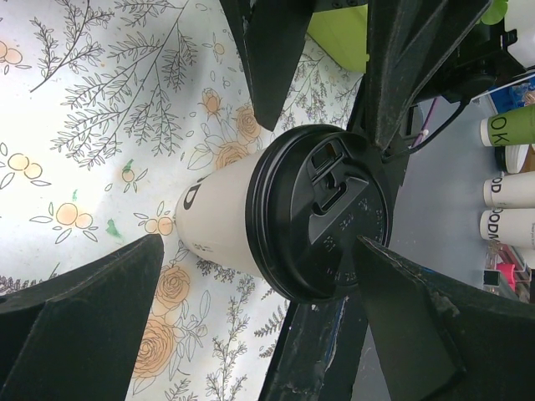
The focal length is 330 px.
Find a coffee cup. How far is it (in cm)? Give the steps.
Location: (510, 191)
Edges: (509, 175), (509, 207)
Apparent size = 207 - 175 = 32 px
Physical size ≈ 6.7 cm
Distance = focal length × physical size / apparent size = 330 × 6.7 / 32 = 69.1 cm
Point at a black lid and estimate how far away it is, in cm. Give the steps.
Location: (318, 188)
Edges: (318, 125), (318, 301)
Apparent size = 301 - 125 = 176 px
Physical size ≈ 8.2 cm
Distance = focal length × physical size / apparent size = 330 × 8.2 / 176 = 15.4 cm
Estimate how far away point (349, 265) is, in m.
0.159
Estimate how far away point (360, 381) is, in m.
0.362
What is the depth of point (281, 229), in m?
0.137
